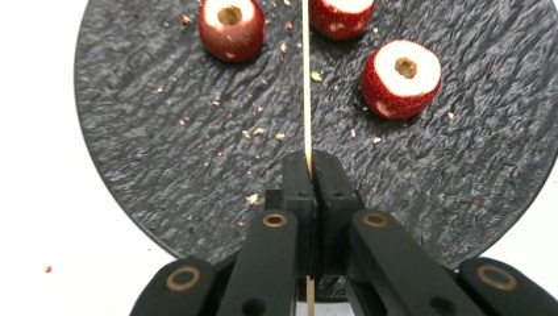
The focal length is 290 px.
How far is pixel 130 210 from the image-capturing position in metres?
0.11

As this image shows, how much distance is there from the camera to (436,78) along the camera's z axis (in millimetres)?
111

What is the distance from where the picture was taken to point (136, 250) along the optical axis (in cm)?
12.5

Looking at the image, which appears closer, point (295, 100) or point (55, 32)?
point (295, 100)

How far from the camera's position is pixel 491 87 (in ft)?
0.41

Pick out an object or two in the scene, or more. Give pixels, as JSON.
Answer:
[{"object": "thin wooden stick", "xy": [305, 79]}]

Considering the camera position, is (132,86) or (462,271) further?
(132,86)

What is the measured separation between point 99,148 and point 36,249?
5.9cm

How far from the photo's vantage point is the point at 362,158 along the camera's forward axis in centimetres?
12.2

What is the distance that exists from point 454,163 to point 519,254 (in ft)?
0.17

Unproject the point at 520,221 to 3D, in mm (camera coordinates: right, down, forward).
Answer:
(107, 28, 126)

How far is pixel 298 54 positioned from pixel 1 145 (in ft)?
0.49

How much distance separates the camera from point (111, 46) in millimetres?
126

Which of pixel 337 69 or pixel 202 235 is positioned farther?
pixel 337 69

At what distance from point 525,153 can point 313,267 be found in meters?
0.10

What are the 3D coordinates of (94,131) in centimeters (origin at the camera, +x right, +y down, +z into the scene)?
(-7.5, -1.1, 11.4)

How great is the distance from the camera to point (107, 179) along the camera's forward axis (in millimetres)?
109

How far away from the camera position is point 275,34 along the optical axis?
138 millimetres
